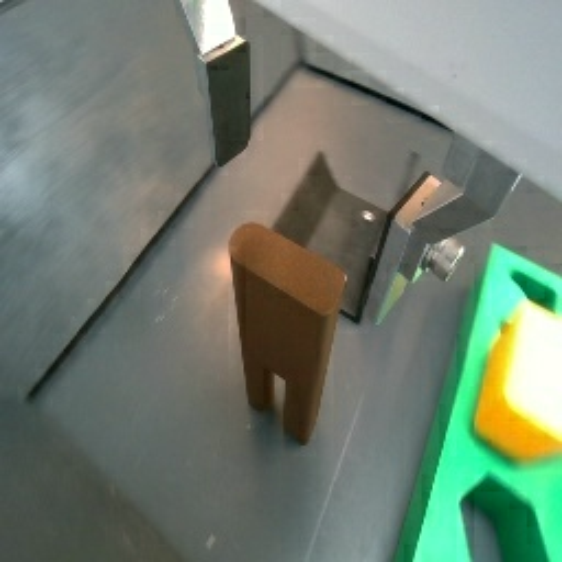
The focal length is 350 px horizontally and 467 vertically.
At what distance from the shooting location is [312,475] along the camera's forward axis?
27.4 cm

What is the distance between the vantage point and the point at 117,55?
36.7 centimetres

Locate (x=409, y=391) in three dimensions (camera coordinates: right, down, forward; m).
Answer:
(0.120, 0.073, 0.305)

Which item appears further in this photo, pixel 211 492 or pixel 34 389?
pixel 34 389

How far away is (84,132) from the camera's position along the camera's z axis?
340 millimetres

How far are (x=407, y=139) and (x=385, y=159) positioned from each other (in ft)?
0.160

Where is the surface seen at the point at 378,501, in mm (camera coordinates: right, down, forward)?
(81, 127, 265)

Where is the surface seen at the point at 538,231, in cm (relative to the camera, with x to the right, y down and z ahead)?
(30.4, -4.5, 39.1)

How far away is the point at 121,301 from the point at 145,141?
136 mm

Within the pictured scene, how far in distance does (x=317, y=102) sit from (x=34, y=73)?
13.64 inches

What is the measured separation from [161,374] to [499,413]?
0.860 ft

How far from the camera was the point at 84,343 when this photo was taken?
0.326m

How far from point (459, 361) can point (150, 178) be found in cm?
33.3

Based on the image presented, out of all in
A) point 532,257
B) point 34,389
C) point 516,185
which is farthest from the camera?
point 516,185

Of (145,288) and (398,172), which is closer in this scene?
(145,288)

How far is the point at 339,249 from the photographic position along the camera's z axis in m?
0.370

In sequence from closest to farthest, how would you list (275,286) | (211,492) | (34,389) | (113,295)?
1. (275,286)
2. (211,492)
3. (34,389)
4. (113,295)

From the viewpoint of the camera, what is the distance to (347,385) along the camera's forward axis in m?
0.308

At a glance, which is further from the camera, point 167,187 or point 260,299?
point 167,187

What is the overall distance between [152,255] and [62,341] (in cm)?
10.7

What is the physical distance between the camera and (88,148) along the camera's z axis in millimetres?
341

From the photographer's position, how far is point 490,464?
0.229 metres

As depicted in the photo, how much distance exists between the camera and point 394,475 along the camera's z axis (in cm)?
27.3
